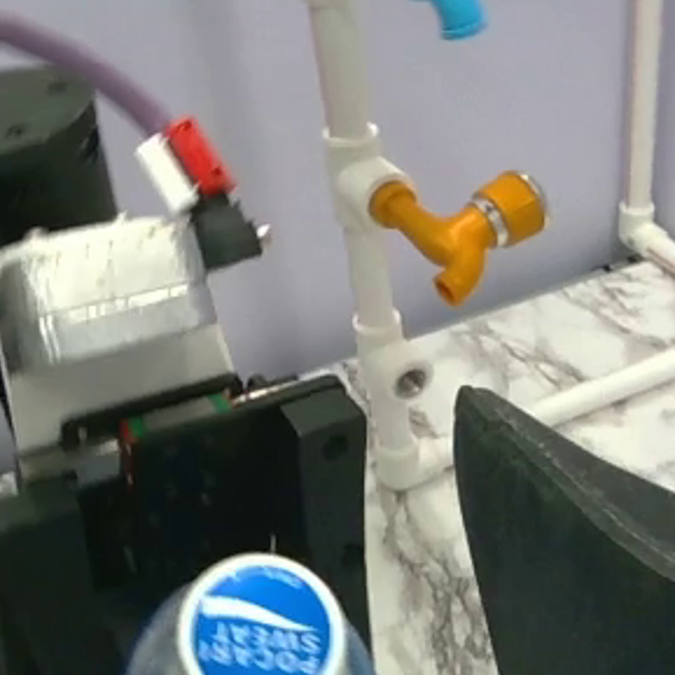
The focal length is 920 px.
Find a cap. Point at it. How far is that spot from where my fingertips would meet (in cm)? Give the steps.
Where the fingertips would meet: at (207, 414), depth: about 14.9 cm
Cap: at (265, 627), depth: about 16.1 cm
Forward = object depth - fingertip depth = 16.1 - 14.9 = 1.2 cm
Right of the fingertips: about 1.0 cm
Down from the fingertips: about 3.9 cm
Total distance = sqrt(forward^2 + right^2 + down^2) = sqrt(1.2^2 + 1.0^2 + 3.9^2) = 4.2 cm
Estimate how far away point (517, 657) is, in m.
0.114
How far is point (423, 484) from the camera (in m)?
0.750
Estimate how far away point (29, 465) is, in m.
0.228
